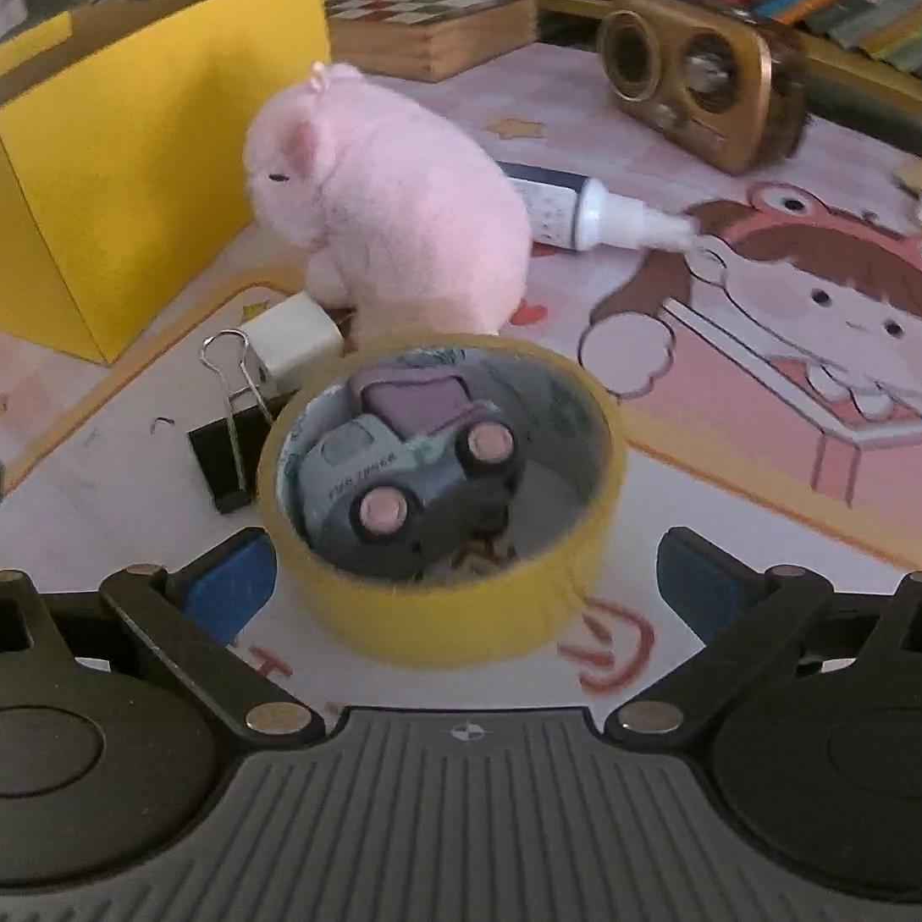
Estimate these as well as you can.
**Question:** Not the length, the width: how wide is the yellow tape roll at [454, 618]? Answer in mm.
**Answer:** Approximately 82 mm.

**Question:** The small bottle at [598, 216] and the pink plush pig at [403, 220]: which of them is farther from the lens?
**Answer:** The small bottle.

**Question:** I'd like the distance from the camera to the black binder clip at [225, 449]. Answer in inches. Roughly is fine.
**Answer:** Approximately 7 in.

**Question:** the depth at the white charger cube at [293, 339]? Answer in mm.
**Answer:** Approximately 202 mm.

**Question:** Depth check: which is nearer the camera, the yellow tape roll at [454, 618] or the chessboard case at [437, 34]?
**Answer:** The yellow tape roll.

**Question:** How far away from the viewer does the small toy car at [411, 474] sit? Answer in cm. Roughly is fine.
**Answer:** Approximately 14 cm.

